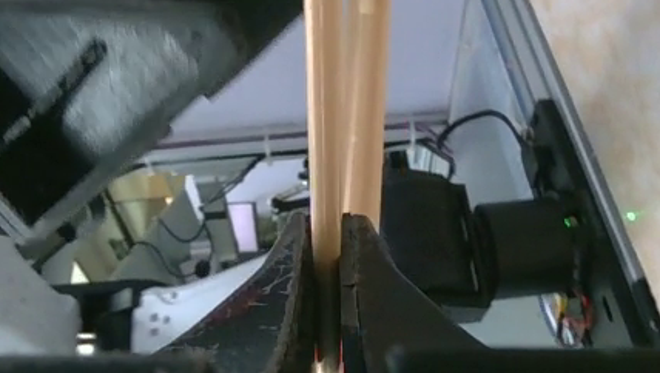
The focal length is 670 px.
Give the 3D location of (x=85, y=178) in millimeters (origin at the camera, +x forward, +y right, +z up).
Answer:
(173, -62, 2)

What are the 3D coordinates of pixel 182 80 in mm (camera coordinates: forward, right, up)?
(151, -33, 24)

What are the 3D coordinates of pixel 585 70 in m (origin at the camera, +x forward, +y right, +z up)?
(0.401, 0.158, 0.072)

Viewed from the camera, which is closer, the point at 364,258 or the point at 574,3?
the point at 364,258

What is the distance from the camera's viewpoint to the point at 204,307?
18.75 inches

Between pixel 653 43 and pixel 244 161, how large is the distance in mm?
555

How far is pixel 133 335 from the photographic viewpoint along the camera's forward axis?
51.2cm

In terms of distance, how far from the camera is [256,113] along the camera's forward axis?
0.769 metres

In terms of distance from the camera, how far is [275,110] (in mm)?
767

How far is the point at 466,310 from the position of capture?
39.7 centimetres

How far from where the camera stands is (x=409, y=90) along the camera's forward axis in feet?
2.485

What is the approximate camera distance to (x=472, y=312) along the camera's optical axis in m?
0.397

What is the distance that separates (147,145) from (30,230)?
41 millimetres

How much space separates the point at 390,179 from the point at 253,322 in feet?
1.092

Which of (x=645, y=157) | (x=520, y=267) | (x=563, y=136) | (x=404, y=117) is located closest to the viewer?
(x=645, y=157)

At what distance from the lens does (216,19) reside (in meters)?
0.141

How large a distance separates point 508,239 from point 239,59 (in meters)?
0.296

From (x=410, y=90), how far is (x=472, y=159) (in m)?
0.120

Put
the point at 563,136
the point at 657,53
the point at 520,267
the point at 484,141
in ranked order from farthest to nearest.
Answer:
the point at 484,141 > the point at 563,136 > the point at 520,267 > the point at 657,53

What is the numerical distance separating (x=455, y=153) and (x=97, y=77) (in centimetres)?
62.9

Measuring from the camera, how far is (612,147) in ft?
1.236

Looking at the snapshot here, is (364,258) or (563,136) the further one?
(563,136)

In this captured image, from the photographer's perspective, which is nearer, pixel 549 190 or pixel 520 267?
pixel 520 267
